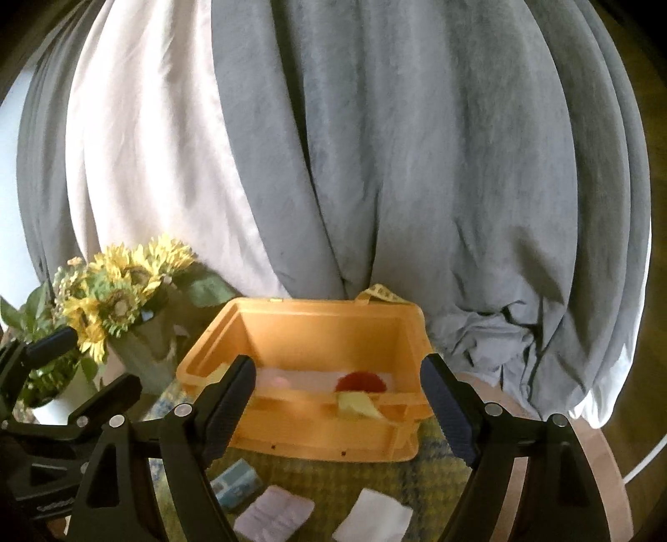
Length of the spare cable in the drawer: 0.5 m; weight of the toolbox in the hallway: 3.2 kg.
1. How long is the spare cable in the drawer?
0.5 m
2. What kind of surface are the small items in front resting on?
They are resting on a checked cloth in greenish and yellowish tones.
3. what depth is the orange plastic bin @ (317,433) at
26.6 cm.
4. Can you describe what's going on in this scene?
A pair of black gripper jaws reaches in from the bottom of the view toward an open orange plastic bin with a red item inside. A few small items lie in front of the bin, and yellow flowers with green leaves stand to the left. Large grey and pale curtains hang behind everything.
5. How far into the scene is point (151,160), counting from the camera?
32.7 cm.
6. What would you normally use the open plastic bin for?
Storing or carrying small items
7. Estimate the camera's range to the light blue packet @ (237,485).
20.0 cm.
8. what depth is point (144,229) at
37.9 cm.
